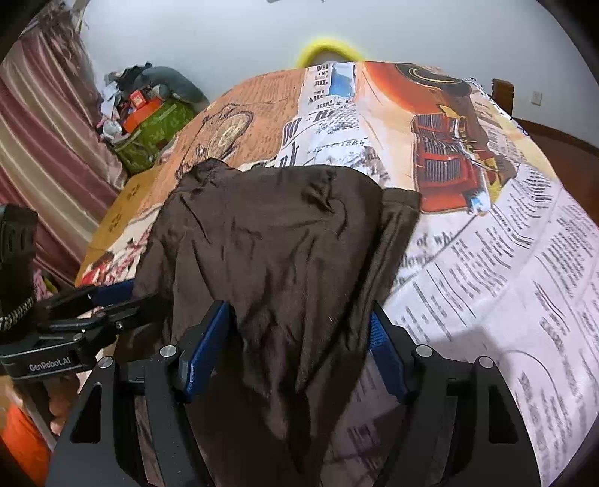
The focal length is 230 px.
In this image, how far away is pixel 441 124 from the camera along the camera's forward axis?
23.9 centimetres

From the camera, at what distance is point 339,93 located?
349 mm

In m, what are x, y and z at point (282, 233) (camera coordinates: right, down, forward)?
(-0.006, -0.008, 0.130)

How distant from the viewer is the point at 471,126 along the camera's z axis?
22.3 cm

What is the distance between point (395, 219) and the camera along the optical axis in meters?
0.121

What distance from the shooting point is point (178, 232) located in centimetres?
16.8

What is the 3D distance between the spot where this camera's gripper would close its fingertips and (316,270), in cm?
3.4

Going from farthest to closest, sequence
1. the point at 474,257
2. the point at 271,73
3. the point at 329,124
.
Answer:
the point at 271,73
the point at 329,124
the point at 474,257

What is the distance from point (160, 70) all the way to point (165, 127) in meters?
0.412

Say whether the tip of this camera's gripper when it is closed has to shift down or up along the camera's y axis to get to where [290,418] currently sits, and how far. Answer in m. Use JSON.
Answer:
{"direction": "down", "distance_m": 0.045}

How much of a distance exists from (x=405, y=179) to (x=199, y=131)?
53.4 centimetres

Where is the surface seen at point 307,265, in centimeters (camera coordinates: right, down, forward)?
(0.7, 0.8, 11.3)

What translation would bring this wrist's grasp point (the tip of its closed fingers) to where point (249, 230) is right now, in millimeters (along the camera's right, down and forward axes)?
(-27, -47, 9)

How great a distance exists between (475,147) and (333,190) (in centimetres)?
21.5

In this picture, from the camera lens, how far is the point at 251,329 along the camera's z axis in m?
0.114

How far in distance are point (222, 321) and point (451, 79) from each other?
50.9cm

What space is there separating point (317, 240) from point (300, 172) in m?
0.058

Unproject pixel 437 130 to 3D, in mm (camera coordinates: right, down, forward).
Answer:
(189, -154, 230)

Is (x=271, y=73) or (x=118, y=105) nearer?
(x=271, y=73)

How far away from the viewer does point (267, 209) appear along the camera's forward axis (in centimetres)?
14.4

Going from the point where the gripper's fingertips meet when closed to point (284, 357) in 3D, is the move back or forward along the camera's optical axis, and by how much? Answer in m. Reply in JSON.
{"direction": "back", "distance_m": 0.026}

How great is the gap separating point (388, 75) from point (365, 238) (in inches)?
16.41

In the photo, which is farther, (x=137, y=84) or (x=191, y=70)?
(x=191, y=70)

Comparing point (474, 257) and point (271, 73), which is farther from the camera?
point (271, 73)

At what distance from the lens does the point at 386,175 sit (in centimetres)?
14.7

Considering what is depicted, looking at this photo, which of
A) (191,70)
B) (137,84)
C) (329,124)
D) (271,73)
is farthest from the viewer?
(191,70)

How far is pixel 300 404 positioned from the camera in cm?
9.4
